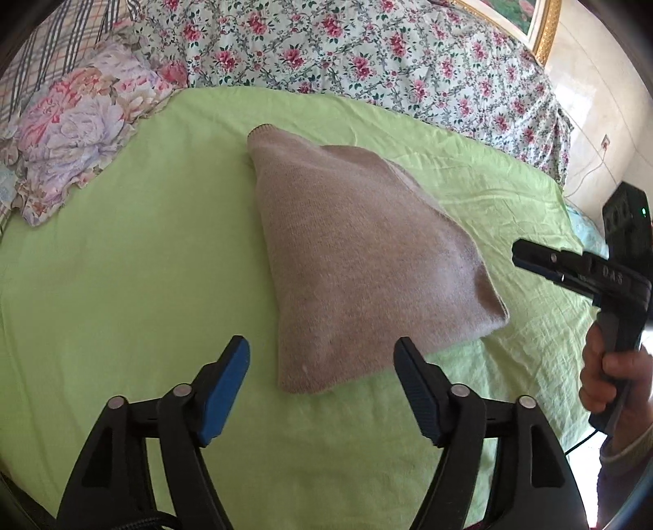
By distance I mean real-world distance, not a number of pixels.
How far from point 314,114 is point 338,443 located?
479 mm

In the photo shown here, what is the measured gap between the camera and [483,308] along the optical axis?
0.684 feet

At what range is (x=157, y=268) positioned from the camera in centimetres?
19.6

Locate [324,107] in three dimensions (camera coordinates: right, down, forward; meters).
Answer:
(0.004, -0.316, 0.408)

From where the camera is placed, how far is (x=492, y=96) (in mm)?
441

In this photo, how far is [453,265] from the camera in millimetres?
219

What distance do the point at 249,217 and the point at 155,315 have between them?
0.14 metres

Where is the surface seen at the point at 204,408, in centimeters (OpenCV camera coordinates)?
(-3.8, 4.4, 6.5)

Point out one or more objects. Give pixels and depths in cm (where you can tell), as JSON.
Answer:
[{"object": "green sheet", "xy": [123, 265], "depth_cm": 18.7}, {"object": "floral pillow", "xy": [78, 135]}, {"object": "sweater", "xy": [359, 265], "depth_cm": 18.4}]

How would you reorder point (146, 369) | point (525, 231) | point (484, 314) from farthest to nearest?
point (525, 231)
point (484, 314)
point (146, 369)

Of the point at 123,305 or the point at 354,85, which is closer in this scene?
the point at 123,305

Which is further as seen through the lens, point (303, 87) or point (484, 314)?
point (303, 87)

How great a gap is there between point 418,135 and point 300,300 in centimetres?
48.3

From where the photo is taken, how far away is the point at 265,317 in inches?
7.59

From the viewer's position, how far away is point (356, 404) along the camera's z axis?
0.17m

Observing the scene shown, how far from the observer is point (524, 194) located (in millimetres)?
487

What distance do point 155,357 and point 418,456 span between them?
0.22m

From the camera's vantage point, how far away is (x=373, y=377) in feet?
0.59
